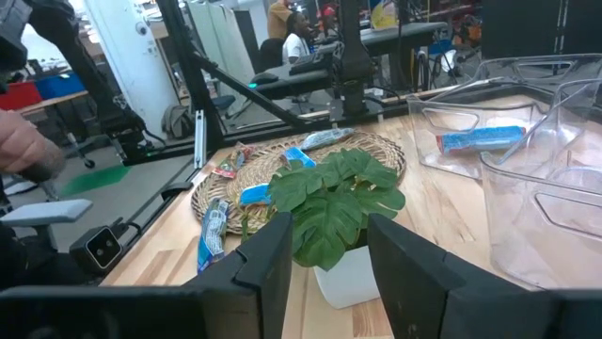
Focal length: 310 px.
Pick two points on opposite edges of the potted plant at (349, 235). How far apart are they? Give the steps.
True size: about 12.9 cm
Endpoints: (324, 159), (371, 298)
Size in pixels = sqrt((371 - 324)^2 + (298 - 159)^2) = 147 px
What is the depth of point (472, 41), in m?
3.882
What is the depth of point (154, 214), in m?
0.539
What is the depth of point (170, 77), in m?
4.912
